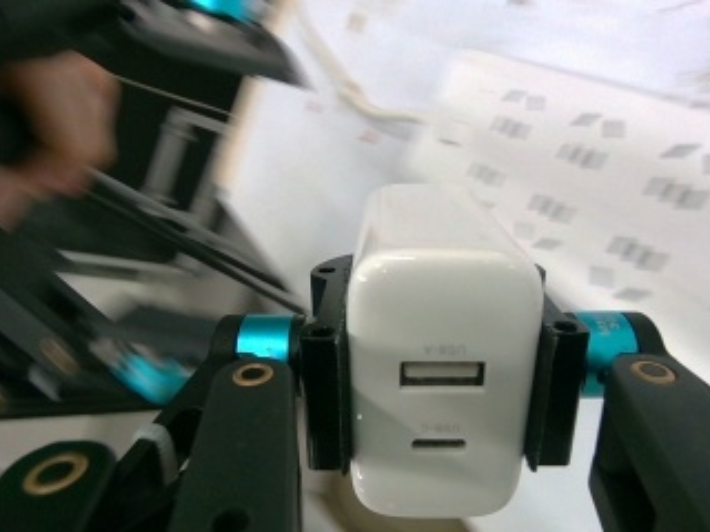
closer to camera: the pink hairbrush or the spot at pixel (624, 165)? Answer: Pink hairbrush not visible.
Where in the image can you see the white USB charger? Answer: (444, 333)
